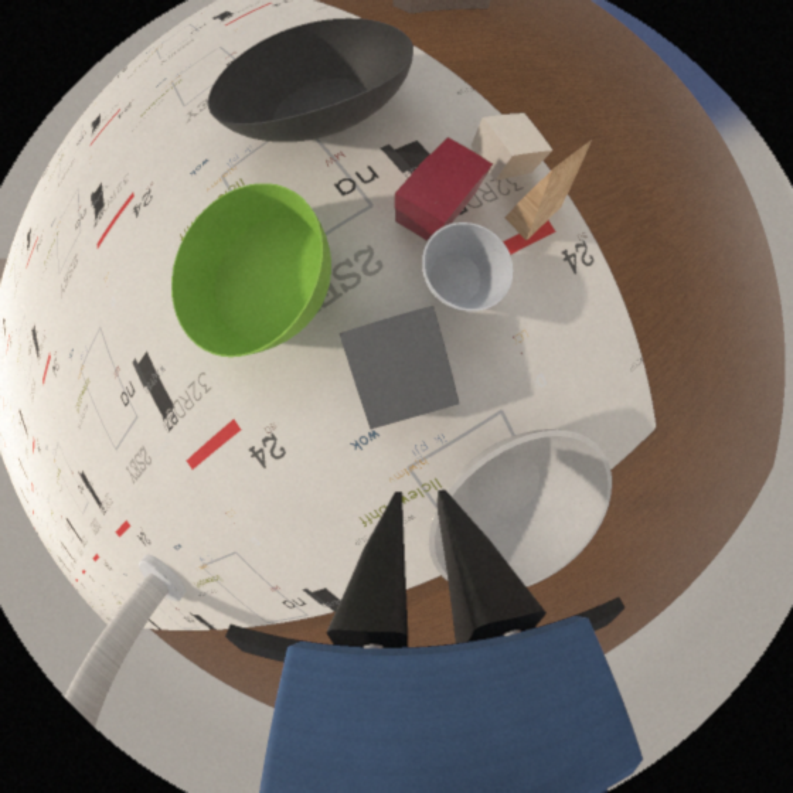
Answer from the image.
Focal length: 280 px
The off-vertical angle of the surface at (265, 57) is 16 deg.
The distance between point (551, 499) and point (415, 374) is 16.7 cm.
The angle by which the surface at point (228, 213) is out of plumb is 5 deg.
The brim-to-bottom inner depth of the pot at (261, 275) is 4.7 cm.
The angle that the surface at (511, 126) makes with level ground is 0 deg.
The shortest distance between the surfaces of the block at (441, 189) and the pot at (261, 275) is 4.8 cm.
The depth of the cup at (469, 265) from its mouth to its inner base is 3.9 cm.
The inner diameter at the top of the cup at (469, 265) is 5.3 cm.
